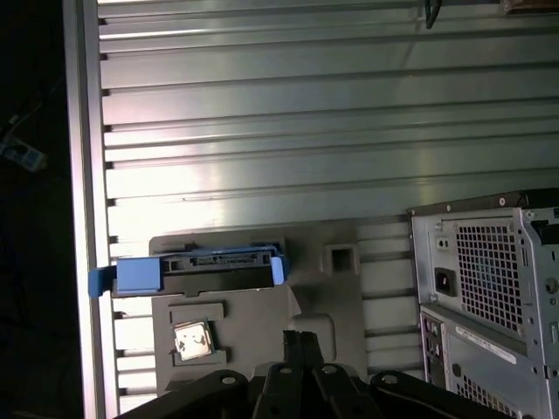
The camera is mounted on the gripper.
The image puts the disk @ (215, 261) at a depth of 0.212 m.
Along the camera's viewing axis, the ribbed metal table @ (261, 131) is 0.372 m out.
The grey holder @ (325, 292) and the computer case @ (489, 292) differ in depth, and the closer of them is the computer case.
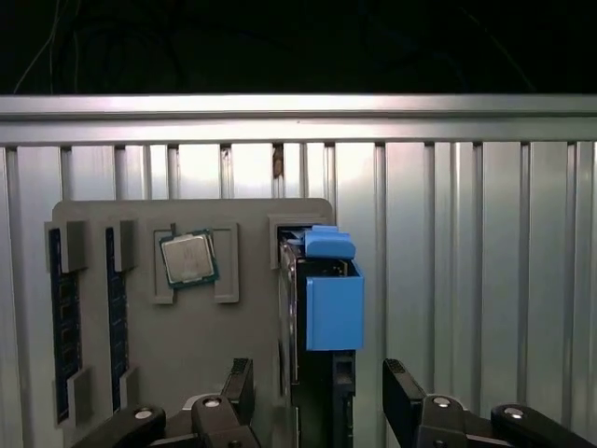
The image puts the grey holder @ (187, 346) at a depth of 0.280 m.
Along the camera's viewing axis, the spot at pixel (209, 78) is 1.015 m out.
The spot at pixel (508, 386) and the disk @ (333, 302) differ in depth, and the closer of them is the disk @ (333, 302).
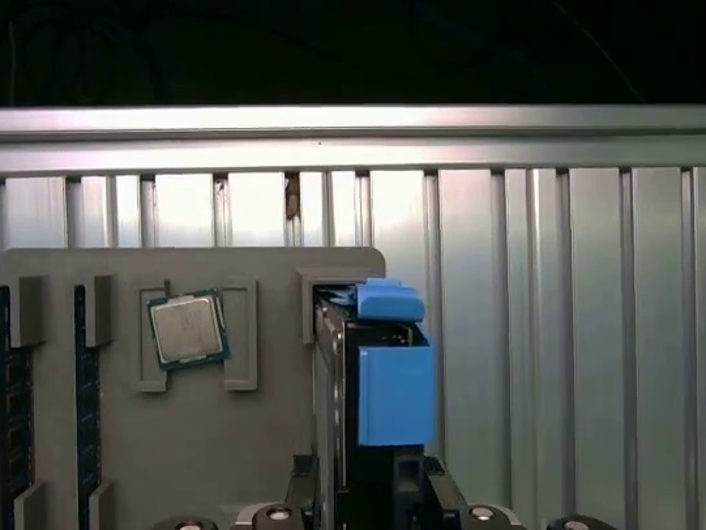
The image puts the disk @ (375, 390) at a depth of 0.126 m.
Along the camera's viewing axis, the grey holder block @ (187, 454) is 0.282 m out.
The spot at pixel (559, 90) and the spot at pixel (111, 128) differ in depth, and the closer of them is the spot at pixel (111, 128).
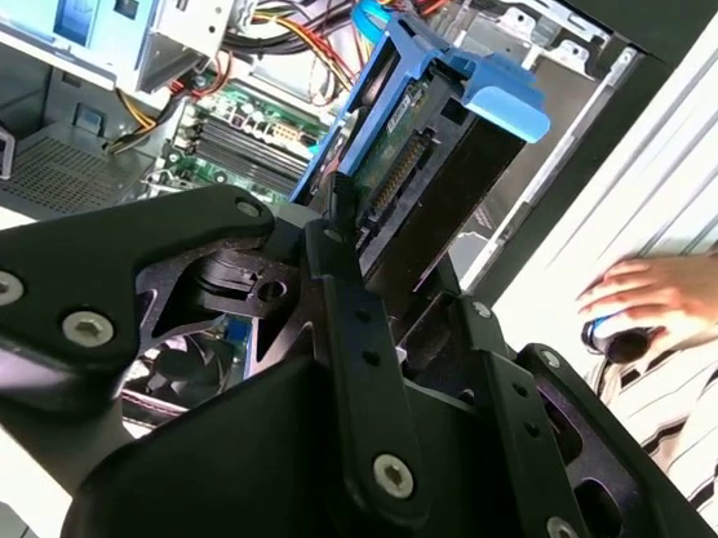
The image puts the bare connector @ (395, 178) at a depth of 0.135 m.
Along the camera's viewing axis, the spot at pixel (273, 191) is 0.457 m out.
The spot at pixel (185, 167) and the spot at pixel (82, 287) differ in depth, and the closer of them is the spot at pixel (82, 287).
